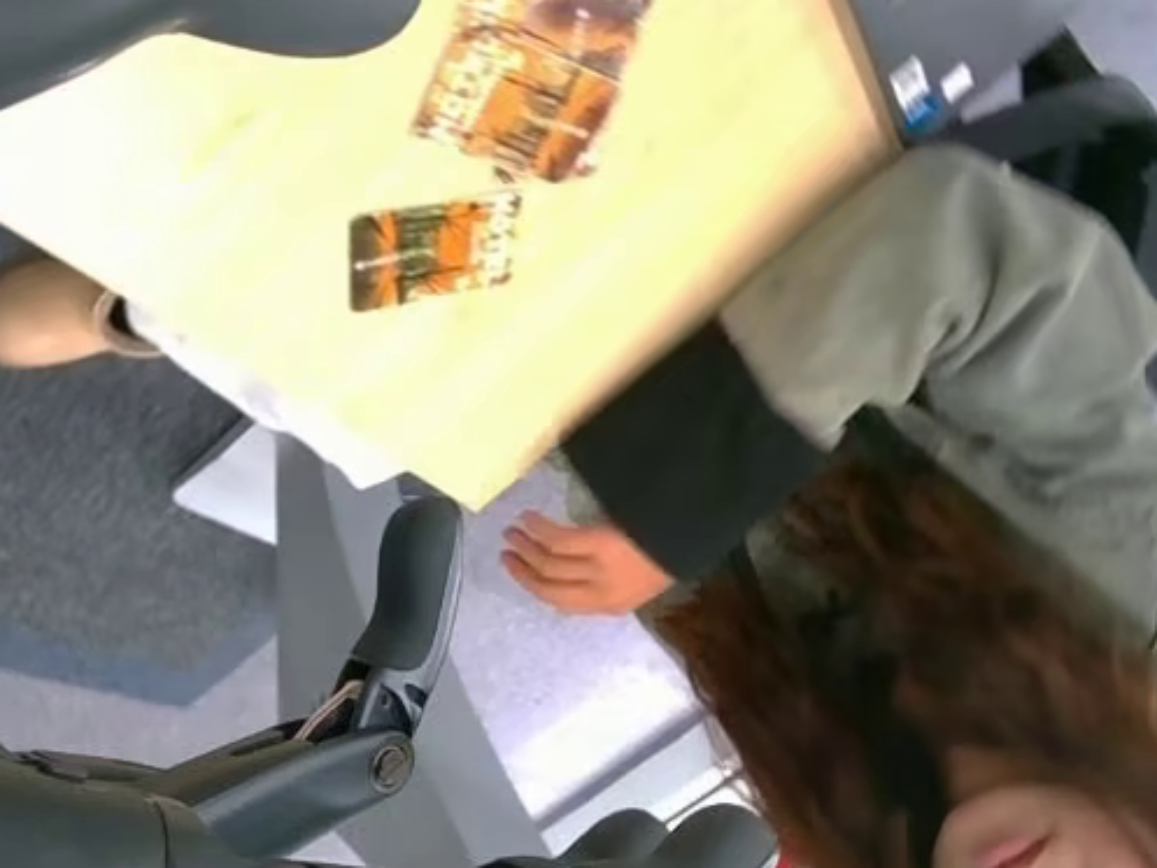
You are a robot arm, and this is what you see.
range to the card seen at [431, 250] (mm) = 469
